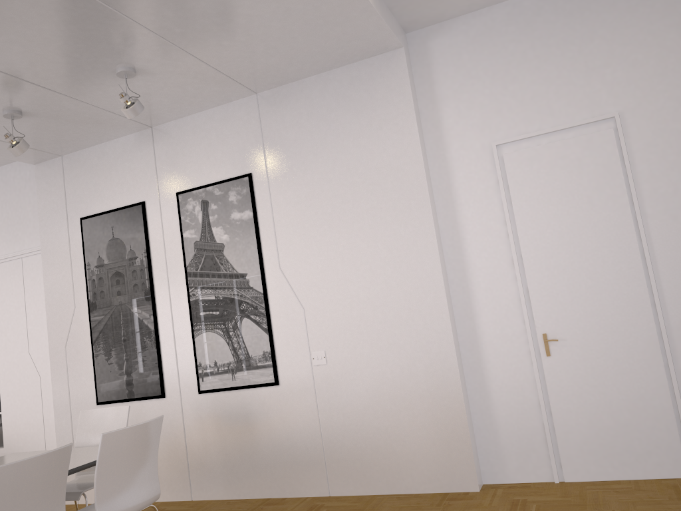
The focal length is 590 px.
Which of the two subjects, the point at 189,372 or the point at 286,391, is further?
the point at 189,372

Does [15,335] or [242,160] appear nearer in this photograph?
[242,160]

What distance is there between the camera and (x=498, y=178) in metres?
4.36

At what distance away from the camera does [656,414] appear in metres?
3.87

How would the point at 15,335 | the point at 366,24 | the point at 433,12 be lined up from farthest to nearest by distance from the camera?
the point at 15,335, the point at 433,12, the point at 366,24

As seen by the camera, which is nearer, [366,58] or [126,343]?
[366,58]

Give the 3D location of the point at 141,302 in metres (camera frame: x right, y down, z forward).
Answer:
(-1.80, 0.54, 5.34)

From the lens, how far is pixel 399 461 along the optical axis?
14.3 ft

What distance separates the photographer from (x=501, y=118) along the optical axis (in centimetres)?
440

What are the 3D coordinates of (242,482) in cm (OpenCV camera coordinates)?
(-81, 197, 484)

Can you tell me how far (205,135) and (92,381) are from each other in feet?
8.30

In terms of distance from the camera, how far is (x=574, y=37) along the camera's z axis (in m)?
4.25

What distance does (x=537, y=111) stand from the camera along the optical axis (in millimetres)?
4312

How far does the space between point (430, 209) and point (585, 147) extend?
3.81 ft

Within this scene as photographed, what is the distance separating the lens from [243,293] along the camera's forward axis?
194 inches

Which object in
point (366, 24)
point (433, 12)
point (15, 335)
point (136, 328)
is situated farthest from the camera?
point (15, 335)

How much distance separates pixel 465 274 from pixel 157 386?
9.37 feet

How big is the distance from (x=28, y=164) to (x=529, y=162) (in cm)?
509

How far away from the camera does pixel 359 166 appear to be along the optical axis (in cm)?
464

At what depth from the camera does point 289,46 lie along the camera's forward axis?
4.29 m

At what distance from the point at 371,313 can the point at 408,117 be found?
1.52 meters

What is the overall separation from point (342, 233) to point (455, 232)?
34.5 inches

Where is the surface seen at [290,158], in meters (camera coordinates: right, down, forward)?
(-0.41, -0.70, 4.87)
